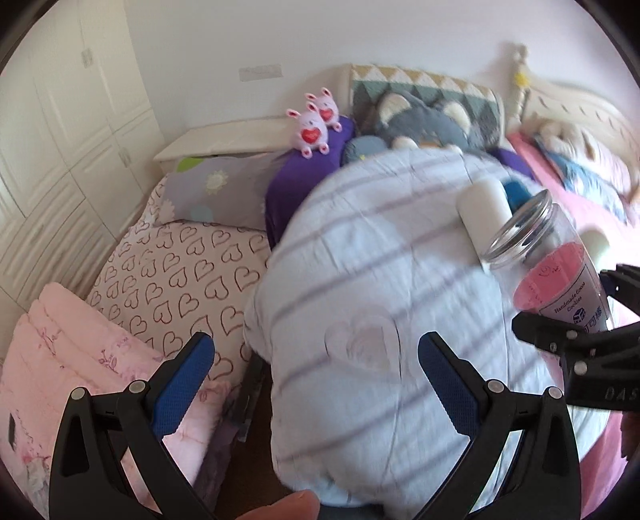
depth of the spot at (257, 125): 47.6 inches
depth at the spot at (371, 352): 7.6 inches
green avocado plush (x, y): no green avocado plush visible
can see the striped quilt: Y
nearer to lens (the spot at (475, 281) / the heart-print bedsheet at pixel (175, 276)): the spot at (475, 281)
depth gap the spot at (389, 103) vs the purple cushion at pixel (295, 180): 5.9 inches
